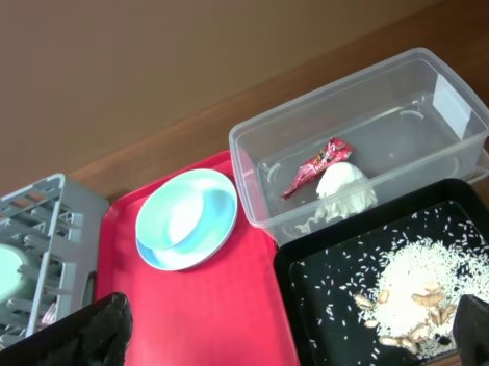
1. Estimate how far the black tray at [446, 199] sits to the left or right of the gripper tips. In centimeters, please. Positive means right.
+20.4
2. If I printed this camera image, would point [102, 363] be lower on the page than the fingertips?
yes
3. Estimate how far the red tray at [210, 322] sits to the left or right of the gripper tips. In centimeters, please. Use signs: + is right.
-11.3
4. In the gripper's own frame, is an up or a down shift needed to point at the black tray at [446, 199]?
down
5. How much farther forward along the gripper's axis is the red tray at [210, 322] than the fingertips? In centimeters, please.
26.8
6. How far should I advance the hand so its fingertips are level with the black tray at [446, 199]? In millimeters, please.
332
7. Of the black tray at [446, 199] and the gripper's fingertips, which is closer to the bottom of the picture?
the gripper's fingertips
